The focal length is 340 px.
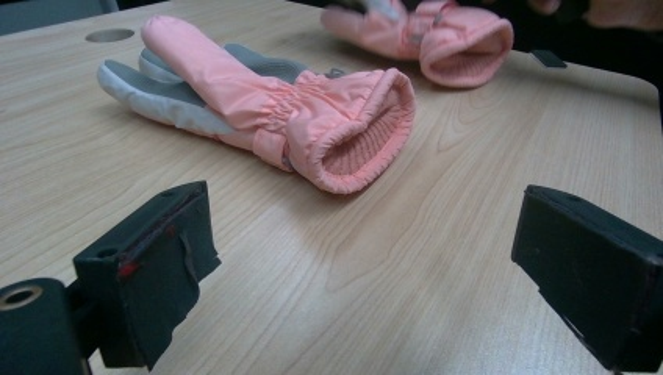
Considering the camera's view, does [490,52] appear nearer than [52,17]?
Yes

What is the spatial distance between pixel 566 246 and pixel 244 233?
133mm

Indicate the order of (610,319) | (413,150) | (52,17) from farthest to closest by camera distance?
(52,17), (413,150), (610,319)

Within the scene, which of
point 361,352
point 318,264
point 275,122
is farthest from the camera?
point 275,122

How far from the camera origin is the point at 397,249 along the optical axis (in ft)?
0.53

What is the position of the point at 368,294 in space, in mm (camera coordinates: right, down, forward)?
(16, 45, 144)

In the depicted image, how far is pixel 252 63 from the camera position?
0.26 m

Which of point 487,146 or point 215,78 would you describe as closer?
point 215,78

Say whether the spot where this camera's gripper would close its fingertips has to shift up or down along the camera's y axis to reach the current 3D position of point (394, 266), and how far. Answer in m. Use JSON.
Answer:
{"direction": "down", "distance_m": 0.029}

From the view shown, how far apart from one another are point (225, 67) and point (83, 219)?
112 millimetres

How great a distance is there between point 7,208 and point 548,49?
1.597ft

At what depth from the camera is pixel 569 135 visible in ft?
0.80

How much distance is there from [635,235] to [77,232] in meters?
0.21

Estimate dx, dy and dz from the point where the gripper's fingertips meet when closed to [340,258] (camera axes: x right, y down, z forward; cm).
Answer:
(-0.6, 2.5, 4.4)

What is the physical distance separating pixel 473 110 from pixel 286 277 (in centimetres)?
20.5

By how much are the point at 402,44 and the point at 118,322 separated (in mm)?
302

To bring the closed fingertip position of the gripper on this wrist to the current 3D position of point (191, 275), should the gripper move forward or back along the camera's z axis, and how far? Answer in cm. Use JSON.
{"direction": "back", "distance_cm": 3.5}

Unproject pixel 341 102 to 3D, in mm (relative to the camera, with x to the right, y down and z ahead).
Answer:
(5, -47, 185)

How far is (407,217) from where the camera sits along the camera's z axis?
17.8cm

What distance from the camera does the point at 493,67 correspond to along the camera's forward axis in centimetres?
30.2

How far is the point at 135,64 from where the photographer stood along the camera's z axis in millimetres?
321

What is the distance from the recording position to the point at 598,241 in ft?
0.23

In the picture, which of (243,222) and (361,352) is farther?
(243,222)

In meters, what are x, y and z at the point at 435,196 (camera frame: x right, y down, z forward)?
(0.059, 0.005, 0.192)

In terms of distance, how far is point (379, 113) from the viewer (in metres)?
0.20

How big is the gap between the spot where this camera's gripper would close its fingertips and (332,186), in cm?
5.9

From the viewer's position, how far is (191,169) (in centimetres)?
20.4
